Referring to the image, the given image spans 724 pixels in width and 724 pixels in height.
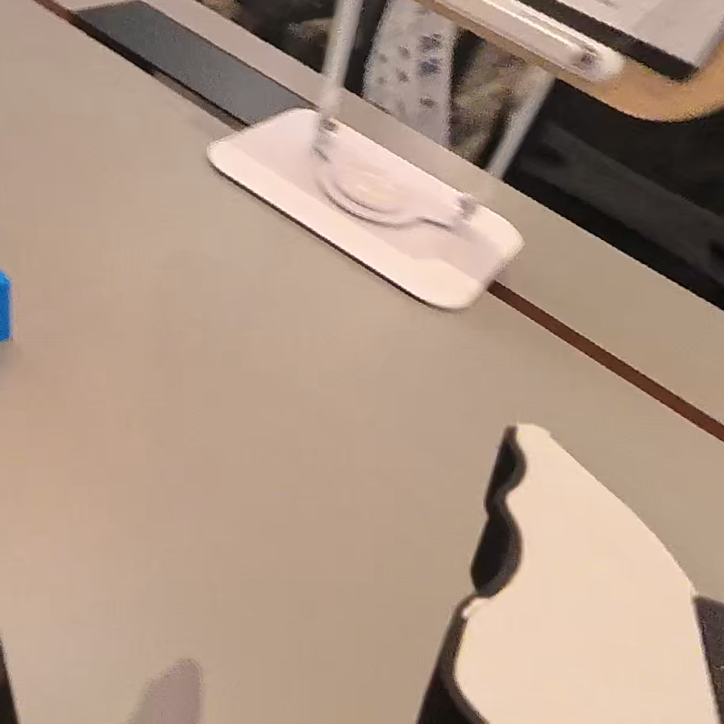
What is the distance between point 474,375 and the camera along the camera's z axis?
45.1 centimetres

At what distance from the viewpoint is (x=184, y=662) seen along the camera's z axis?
24.1cm

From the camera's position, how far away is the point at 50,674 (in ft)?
0.710

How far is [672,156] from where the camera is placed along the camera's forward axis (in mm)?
1212

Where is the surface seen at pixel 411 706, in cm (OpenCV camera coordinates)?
(1.9, 14.5, 27.0)

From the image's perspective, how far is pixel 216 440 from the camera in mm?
330

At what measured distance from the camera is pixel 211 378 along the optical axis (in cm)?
35.9

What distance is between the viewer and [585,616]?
8.4 cm

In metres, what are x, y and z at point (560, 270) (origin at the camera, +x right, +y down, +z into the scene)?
(0.146, -0.064, 0.593)

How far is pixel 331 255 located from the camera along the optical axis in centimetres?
49.1

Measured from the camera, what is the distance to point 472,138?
2.767 m
